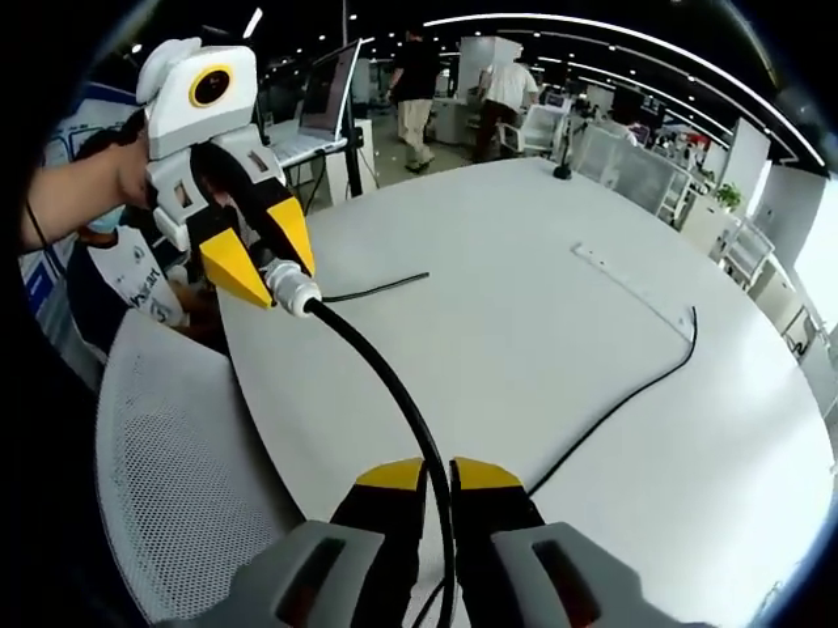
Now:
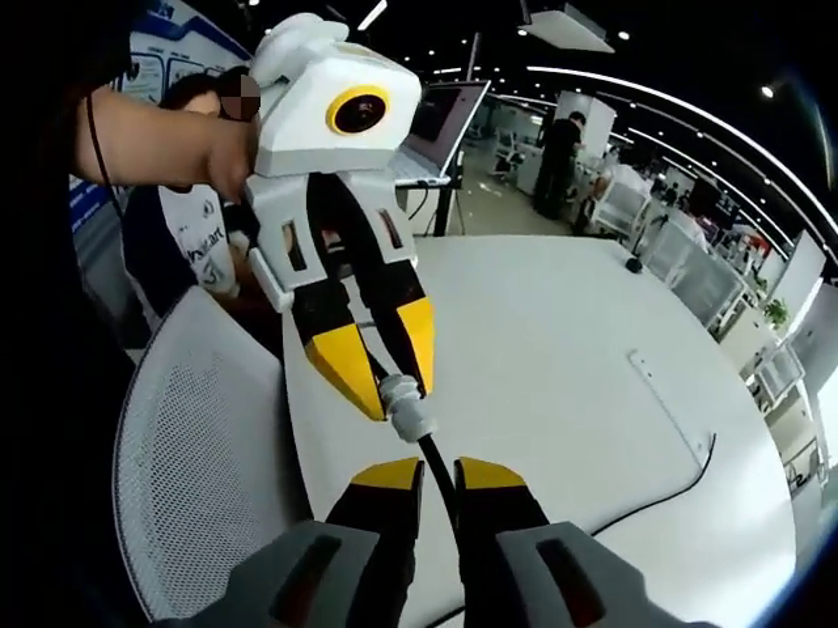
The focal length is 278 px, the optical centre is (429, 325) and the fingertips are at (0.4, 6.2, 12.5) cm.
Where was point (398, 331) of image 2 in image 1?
[272, 227]
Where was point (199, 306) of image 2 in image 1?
[140, 326]
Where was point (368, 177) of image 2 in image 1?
[236, 134]
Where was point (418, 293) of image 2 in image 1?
[285, 196]
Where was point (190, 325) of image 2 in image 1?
[134, 344]
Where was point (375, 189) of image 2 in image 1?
[242, 140]
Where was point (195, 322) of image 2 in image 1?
[139, 341]
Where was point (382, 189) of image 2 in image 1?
[248, 138]
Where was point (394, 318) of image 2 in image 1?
[267, 218]
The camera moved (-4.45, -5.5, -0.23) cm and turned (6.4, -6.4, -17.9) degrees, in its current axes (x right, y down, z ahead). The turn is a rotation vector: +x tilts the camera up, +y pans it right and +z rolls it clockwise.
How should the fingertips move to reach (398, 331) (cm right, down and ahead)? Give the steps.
In image 1: (272, 227)
Lens distortion: too large to triangulate
Depth by eye ≈ 13.8 cm
Right of the camera = (x - centre x) × depth / focal length = (398 - 429) × 13.8 / 278 = -1.5 cm
Down from the camera = (y - centre y) × depth / focal length = (331 - 325) × 13.8 / 278 = 0.3 cm
From the fingertips = (right, down, depth) - fingertips = (-1.5, 0.3, 13.8) - (0.4, 6.2, 12.5) = (-1.9, -5.9, 1.3) cm
If I closed now, would that point be between the fingertips? no
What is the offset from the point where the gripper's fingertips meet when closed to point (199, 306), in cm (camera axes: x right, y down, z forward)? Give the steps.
In image 1: (140, 326)
Lens distortion: too large to triangulate
Depth by eye ≈ 21.3 cm
Right of the camera ≈ -23.6 cm
Down from the camera ≈ -1.9 cm
From the fingertips = (right, down, depth) - fingertips = (-23.6, -1.9, 21.3) - (0.4, 6.2, 12.5) = (-24.0, -8.1, 8.8) cm
If I closed now, would that point be between the fingertips? no
